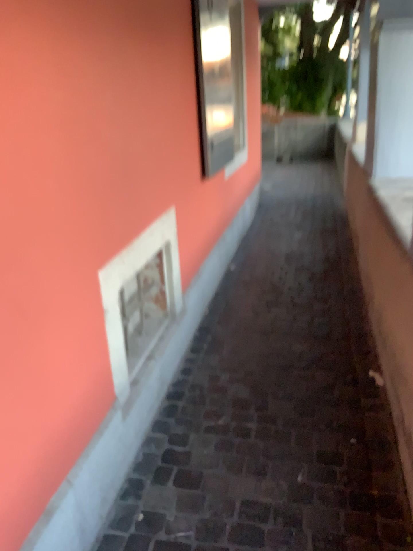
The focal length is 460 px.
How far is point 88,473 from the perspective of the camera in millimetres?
1438

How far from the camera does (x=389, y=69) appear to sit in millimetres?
2908

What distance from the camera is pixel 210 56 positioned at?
2861 mm

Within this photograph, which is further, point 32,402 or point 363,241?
point 363,241

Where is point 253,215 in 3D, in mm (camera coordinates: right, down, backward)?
(502, -564, -4820)

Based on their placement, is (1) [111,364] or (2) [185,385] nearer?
(1) [111,364]

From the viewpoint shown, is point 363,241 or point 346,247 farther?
point 346,247

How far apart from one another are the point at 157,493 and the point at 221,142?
2241 millimetres

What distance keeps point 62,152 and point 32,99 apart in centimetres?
17

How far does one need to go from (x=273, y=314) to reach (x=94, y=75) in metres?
1.77

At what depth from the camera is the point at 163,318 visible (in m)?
2.38

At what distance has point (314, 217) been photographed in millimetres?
4578

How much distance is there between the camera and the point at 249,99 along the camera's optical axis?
467 centimetres

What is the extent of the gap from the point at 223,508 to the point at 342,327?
4.45 ft

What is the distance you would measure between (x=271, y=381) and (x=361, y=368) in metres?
0.45

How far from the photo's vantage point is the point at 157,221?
2.06 m

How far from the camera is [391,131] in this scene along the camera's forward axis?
2.92m

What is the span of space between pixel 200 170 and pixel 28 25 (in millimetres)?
1728

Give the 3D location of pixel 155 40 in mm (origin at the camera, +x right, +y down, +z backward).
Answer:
(-218, -983, -1994)

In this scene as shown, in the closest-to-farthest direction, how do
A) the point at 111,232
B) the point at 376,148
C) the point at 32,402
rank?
the point at 32,402 < the point at 111,232 < the point at 376,148

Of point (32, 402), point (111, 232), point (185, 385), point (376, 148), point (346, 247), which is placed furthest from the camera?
point (346, 247)

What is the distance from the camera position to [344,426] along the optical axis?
6.12 ft

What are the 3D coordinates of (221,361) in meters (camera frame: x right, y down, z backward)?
(0.08, 0.47, -2.34)
